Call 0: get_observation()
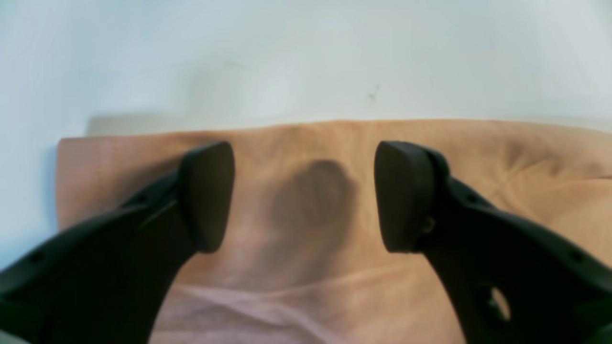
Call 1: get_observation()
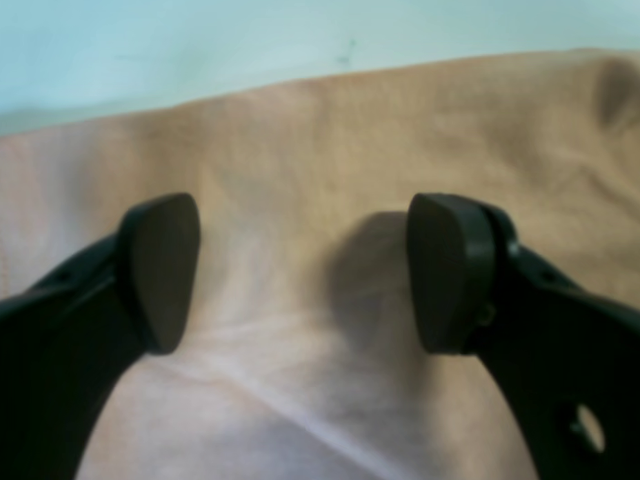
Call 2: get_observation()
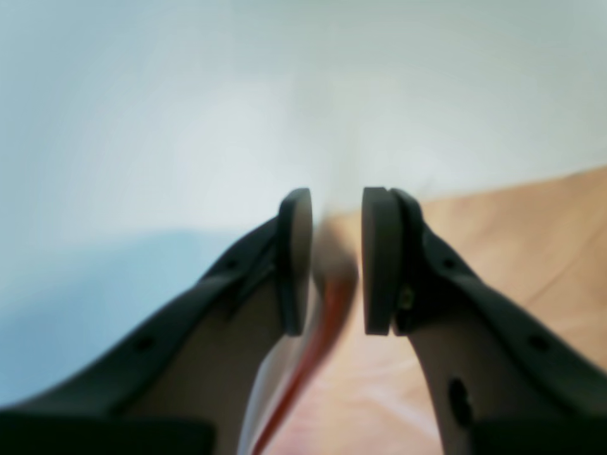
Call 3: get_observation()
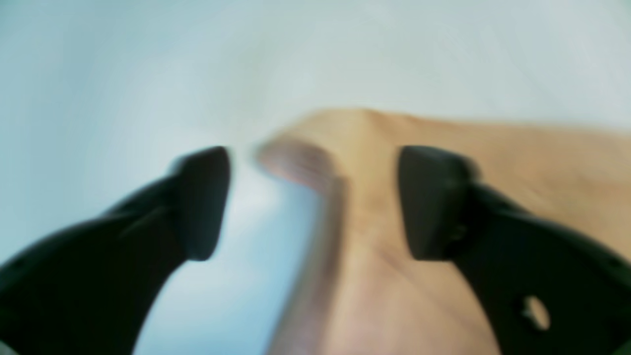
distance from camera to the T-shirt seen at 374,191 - 18 centimetres
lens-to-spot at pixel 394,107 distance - 20 centimetres
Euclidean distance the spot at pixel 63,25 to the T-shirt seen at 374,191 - 28 centimetres
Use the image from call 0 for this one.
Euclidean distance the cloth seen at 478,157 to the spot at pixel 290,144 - 11 centimetres
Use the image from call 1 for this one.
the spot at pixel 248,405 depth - 12 centimetres
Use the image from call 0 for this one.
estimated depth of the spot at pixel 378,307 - 13 centimetres
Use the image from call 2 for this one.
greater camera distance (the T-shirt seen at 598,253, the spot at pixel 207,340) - The T-shirt seen at 598,253
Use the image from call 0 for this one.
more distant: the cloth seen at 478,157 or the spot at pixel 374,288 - The cloth seen at 478,157
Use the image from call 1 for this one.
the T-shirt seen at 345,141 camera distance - 13 centimetres
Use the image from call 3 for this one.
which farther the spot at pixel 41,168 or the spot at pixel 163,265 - The spot at pixel 41,168
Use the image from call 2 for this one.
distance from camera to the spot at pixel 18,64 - 20 centimetres
